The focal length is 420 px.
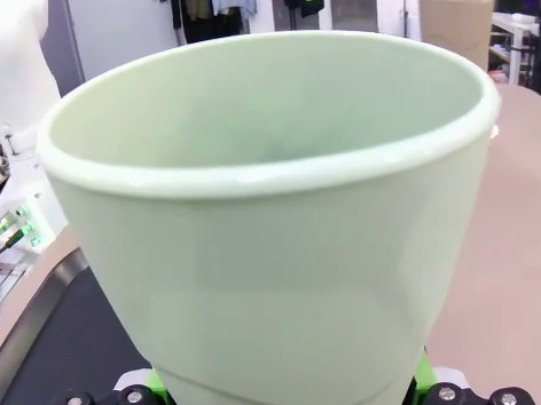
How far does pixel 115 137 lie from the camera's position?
0.094 m

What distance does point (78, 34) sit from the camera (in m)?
3.619

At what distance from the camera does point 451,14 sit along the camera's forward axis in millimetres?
366

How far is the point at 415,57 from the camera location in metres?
0.089

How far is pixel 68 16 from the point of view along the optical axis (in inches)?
139.30

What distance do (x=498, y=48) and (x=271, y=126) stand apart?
3.091 m

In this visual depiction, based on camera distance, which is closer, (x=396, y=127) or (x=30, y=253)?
(x=396, y=127)

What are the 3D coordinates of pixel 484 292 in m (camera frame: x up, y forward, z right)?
(-0.057, 0.239, 0.137)

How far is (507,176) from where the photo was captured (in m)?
0.352

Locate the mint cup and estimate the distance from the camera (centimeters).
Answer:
(272, 241), 5.1 centimeters

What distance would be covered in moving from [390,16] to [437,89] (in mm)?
3824

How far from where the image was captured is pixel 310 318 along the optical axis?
2.30 inches

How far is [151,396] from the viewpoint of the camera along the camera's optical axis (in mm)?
96

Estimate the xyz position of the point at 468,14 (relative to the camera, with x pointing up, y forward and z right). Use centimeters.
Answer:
(19.3, 35.8, 19.7)

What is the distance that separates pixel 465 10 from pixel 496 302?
0.292 metres

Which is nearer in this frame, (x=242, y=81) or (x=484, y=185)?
(x=242, y=81)

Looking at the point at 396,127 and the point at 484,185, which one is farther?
the point at 484,185
